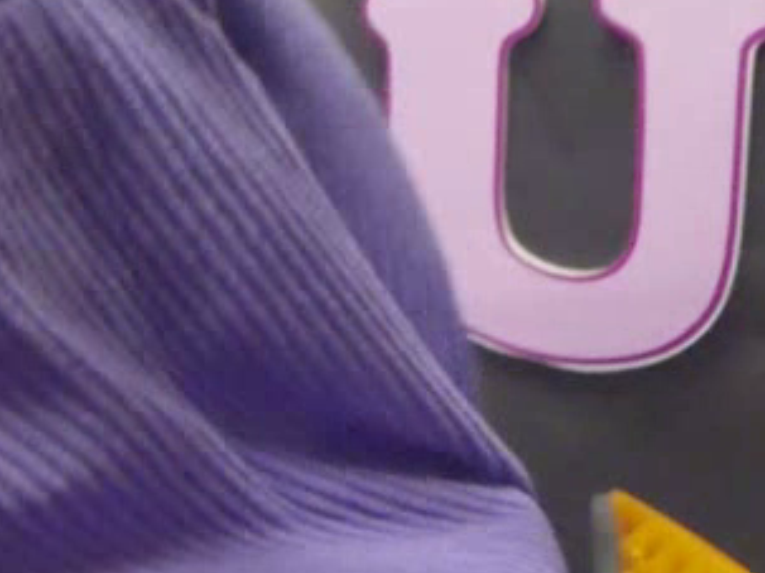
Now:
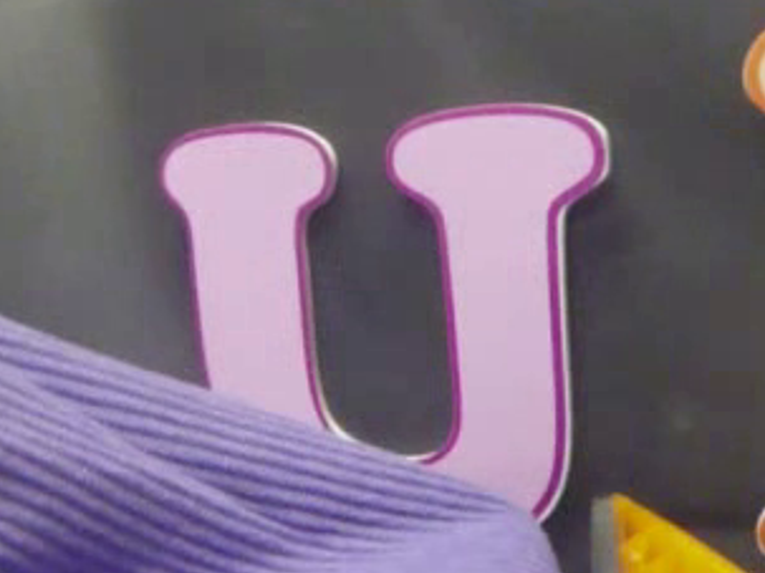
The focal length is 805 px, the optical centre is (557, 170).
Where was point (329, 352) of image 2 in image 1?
[517, 173]
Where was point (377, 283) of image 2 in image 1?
[572, 109]
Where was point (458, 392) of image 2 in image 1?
[638, 210]
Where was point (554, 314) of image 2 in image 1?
[735, 141]
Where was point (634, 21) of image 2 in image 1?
out of view
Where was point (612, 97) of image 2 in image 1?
out of view
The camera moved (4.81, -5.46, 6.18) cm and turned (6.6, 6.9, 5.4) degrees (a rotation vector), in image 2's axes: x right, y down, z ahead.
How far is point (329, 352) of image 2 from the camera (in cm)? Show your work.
In image 1: (517, 173)
Lens distortion: too large to triangulate
Estimated depth ~ 45.2 cm
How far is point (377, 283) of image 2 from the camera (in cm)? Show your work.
In image 1: (572, 109)
Lens distortion: too large to triangulate
Estimated depth ~ 44.2 cm
